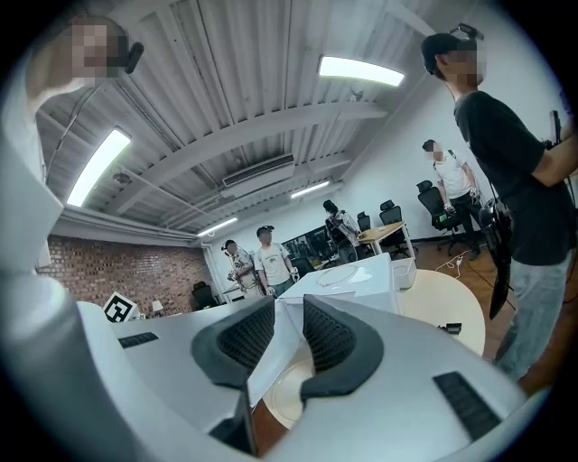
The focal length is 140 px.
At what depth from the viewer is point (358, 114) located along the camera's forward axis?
5.713ft

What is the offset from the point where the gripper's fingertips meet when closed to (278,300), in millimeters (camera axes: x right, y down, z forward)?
(-33, 251, 438)

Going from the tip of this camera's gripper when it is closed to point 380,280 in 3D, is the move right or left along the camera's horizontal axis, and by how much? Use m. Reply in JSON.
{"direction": "right", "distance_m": 0.272}

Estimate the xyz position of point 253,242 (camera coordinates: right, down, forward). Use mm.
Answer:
(-1189, 450, 4580)

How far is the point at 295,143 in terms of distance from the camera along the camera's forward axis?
8.073 feet

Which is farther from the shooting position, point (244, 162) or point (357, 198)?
point (357, 198)

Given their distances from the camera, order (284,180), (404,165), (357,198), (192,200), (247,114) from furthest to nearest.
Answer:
(357,198)
(284,180)
(192,200)
(404,165)
(247,114)

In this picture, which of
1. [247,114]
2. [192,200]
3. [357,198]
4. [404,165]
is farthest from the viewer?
[357,198]

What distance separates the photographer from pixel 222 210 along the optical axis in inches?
151.07

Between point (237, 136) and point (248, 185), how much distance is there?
1.178 metres

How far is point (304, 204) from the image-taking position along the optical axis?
4.749 meters

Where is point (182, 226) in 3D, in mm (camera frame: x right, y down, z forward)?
(-2765, -60, 3071)

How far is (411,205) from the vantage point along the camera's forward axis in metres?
2.260

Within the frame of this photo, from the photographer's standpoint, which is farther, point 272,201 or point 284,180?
point 272,201

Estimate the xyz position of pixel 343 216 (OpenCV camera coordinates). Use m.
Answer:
(0.864, -0.204, 2.021)

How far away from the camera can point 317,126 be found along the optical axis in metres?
2.192

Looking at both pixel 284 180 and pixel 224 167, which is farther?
pixel 284 180

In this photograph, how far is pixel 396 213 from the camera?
2.337 m

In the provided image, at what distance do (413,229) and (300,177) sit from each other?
116.93 inches

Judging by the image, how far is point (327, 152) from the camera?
3.240 metres

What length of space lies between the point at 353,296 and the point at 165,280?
12.924ft

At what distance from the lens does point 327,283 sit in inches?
19.10

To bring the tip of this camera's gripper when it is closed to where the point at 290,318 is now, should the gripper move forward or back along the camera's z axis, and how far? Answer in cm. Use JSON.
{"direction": "forward", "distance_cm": 43.2}

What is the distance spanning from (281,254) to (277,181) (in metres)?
1.981

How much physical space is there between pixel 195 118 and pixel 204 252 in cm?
446.7

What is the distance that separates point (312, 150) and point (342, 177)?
5.777ft

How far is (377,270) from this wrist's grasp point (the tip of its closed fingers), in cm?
43.2
